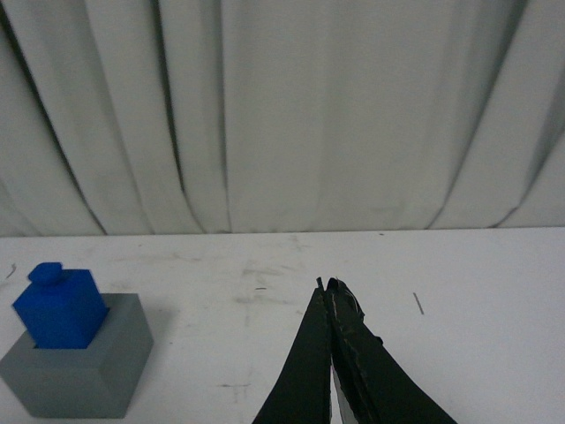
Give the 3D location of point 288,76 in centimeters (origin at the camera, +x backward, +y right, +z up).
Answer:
(-42.6, 0.6, 17.0)

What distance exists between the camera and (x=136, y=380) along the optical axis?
356 millimetres

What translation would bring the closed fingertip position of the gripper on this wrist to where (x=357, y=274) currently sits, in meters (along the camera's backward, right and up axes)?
(-0.409, 0.101, -0.061)

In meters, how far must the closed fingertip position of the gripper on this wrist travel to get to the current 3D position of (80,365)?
0.282

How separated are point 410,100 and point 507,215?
0.917 ft

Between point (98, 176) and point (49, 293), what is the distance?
0.896 feet

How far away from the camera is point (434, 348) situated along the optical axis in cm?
40.0

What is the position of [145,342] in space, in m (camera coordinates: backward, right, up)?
(-0.375, -0.148, -0.135)

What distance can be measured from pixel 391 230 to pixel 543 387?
0.953ft

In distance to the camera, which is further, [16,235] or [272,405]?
[16,235]

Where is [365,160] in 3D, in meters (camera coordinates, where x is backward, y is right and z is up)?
(-0.499, 0.116, 0.079)

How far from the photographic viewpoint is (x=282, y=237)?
23.20 inches

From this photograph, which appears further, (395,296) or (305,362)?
(395,296)

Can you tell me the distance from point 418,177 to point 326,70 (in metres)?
0.214

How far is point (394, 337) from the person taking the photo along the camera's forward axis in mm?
414

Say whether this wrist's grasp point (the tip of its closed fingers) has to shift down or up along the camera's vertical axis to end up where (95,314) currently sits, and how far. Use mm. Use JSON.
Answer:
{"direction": "down", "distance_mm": 65}

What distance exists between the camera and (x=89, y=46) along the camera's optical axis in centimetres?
41.3

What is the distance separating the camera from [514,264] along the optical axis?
52.1cm

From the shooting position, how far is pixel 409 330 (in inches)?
16.64

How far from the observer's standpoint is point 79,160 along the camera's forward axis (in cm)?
49.8

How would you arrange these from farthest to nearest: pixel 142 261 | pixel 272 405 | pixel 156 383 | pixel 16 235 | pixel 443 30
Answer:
pixel 16 235 → pixel 142 261 → pixel 443 30 → pixel 156 383 → pixel 272 405

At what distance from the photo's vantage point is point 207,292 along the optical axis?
482 millimetres

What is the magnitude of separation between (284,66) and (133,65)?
6.95 inches

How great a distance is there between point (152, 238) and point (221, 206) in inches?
5.61

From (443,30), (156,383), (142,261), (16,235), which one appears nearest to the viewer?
(156,383)

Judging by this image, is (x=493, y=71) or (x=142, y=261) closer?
(x=493, y=71)

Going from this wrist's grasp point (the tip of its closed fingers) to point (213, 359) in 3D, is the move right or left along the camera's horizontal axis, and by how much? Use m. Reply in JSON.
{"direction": "left", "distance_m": 0.086}
